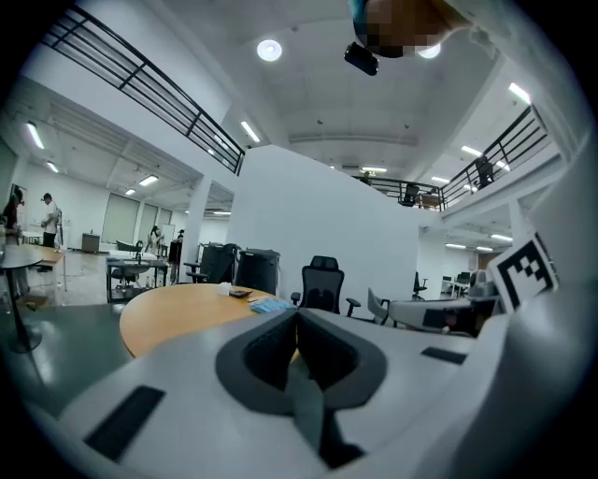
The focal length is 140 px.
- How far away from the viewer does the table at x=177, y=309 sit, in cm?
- About 52.8 cm.
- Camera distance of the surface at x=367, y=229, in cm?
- About 229.9 cm.
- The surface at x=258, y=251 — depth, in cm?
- About 209.1 cm.
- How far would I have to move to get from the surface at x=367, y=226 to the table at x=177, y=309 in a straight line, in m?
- About 2.589 m.
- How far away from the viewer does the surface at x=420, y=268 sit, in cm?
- About 405.4 cm.
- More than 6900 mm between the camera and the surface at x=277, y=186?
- Nope.
